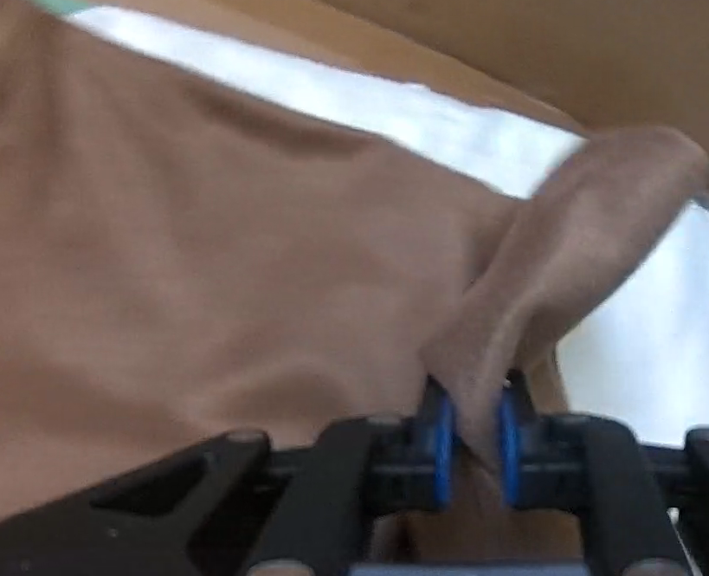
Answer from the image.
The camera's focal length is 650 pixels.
Is it pixel (296, 398) or pixel (538, 488) that's closer to the camera? Answer in JSON.
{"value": "pixel (538, 488)"}
what depth is pixel (343, 404) at
I need it in cm. No need to be exact. Answer in JSON.
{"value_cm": 20}
how far apart pixel (343, 404) and pixel (412, 289)
I need it in cm. No need to be exact. Answer in JSON.
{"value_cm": 5}
camera to pixel (650, 365) distance pls
I need it in cm. No need to be exact. Answer in JSON.
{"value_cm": 27}
Pixel (95, 378) and pixel (528, 487): which one is nearer to the camera? Answer in JSON.
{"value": "pixel (528, 487)"}
Find the distance between pixel (412, 289) and the camera. I need it in cm. No need to be exact. Answer in JSON.
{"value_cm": 23}
